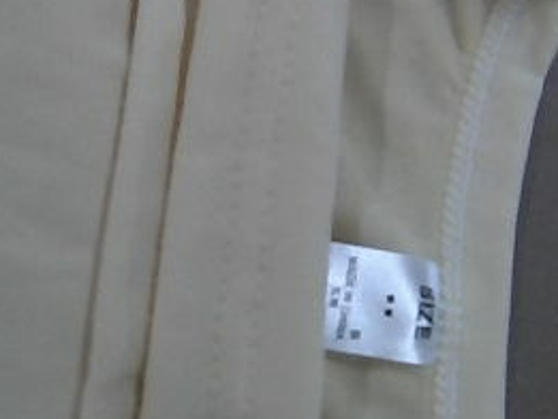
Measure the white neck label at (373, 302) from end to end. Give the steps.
True size ≈ 2.3 cm
Endpoints: (325, 296), (439, 312)
Size in the image = √((439 − 325)² + (312 − 296)²) = 115 px
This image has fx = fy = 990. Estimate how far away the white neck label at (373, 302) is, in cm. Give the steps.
Distance = focal length × true size ÷ size in the image = 990 × 2.3 ÷ 115 = 19.8 cm
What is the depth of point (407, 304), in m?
0.192
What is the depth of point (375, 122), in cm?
19.2
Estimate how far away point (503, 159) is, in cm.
20.0
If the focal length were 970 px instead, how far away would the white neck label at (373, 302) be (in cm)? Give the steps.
Distance = focal length × true size ÷ size in the image = 970 × 2.3 ÷ 115 = 19.4 cm
